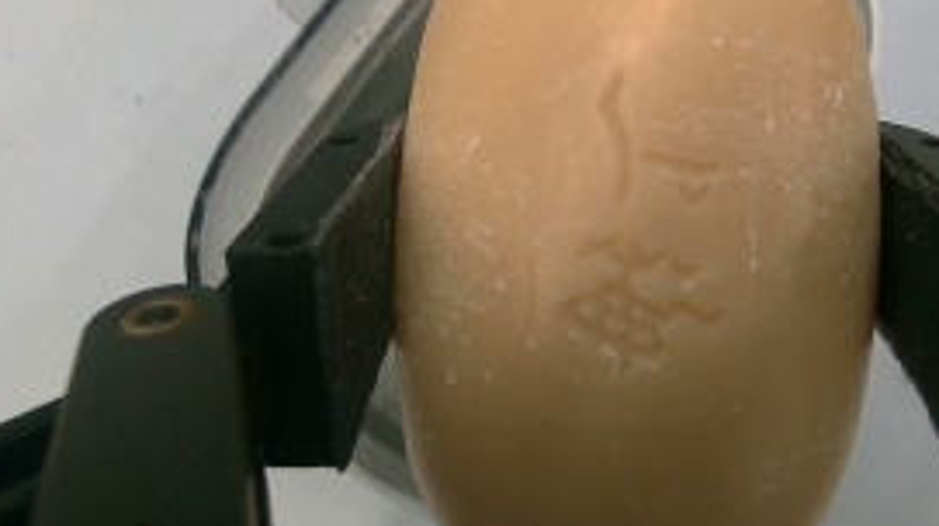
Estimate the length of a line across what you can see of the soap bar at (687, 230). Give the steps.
True size: about 5.9 cm
Endpoints: (400, 230), (874, 230)
Size in the image = 874 - 400 = 474 px
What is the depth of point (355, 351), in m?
0.083
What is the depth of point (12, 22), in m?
0.188
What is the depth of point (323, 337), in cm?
7.5
